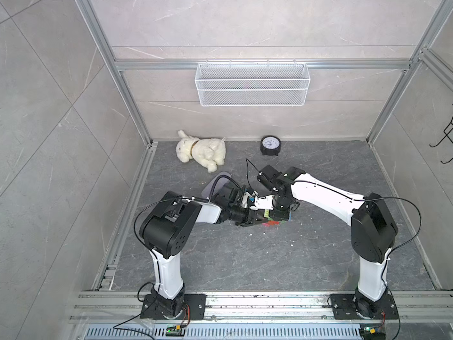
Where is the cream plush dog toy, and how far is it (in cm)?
(208, 153), 103.0 cm
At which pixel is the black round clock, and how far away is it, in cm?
(270, 145), 117.8 cm
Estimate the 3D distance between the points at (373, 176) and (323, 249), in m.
0.450
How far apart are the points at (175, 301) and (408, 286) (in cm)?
76.4
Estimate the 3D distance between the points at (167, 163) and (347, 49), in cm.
92.7
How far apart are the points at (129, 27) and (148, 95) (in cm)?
29.5
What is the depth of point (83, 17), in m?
0.786
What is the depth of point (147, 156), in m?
1.202
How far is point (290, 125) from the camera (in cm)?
119.7
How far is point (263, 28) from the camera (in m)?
0.841
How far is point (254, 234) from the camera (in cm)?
91.0
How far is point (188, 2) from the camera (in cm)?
78.4
